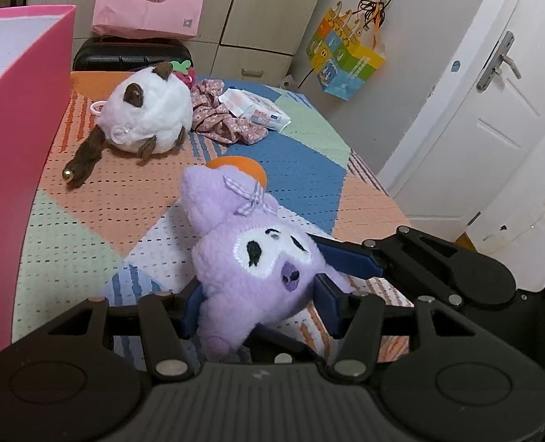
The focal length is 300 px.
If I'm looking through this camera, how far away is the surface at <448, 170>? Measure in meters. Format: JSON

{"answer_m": 0.950}

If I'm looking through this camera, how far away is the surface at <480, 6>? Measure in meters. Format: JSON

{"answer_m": 0.467}

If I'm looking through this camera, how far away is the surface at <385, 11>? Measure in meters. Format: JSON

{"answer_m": 0.725}

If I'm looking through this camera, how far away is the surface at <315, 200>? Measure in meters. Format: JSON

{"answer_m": 0.287}

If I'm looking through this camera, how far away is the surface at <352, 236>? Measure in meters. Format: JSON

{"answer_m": 0.272}

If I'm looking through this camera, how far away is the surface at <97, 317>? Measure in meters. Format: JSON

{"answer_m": 0.075}

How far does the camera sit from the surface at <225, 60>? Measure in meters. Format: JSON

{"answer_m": 1.022}

